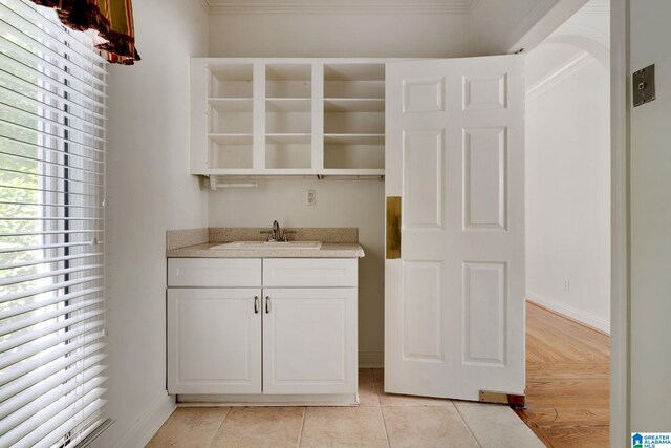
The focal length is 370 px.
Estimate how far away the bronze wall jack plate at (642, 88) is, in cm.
124.0
